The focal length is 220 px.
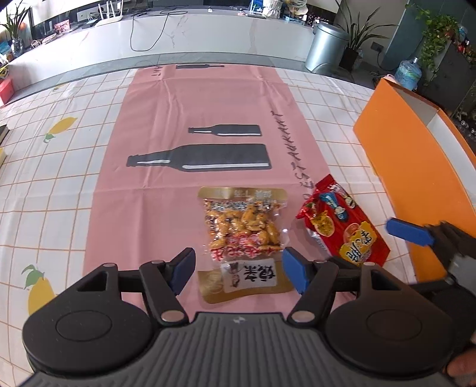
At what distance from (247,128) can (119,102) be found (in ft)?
0.720

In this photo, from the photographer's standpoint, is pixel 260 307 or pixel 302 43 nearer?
pixel 260 307

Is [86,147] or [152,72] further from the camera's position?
[152,72]

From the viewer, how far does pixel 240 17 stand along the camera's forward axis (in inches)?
45.38

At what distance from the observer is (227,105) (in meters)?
0.327

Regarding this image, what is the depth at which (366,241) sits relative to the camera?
8.01 inches

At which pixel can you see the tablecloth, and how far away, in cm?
(59,167), 22.6 cm

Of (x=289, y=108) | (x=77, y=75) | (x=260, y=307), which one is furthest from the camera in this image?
(x=77, y=75)

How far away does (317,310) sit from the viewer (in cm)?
6.1

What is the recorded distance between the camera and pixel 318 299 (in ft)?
0.220

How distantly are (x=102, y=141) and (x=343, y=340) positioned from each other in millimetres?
326

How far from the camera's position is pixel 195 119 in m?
0.300

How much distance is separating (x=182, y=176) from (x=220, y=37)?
4.960 feet

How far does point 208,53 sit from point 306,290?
1672 mm

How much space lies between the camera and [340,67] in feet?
5.248

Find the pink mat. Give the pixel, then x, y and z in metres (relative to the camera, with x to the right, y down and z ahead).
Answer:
(166, 185), at (-0.079, -0.016, 0.236)

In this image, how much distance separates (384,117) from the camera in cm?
26.8

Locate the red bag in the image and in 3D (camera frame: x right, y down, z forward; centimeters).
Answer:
(342, 229), at (10.6, 3.1, 20.6)

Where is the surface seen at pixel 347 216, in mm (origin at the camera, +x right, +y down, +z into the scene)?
(116, 19, 213)

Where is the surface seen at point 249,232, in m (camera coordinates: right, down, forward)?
(0.010, 0.030, 0.194)

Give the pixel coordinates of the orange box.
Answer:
(416,172)
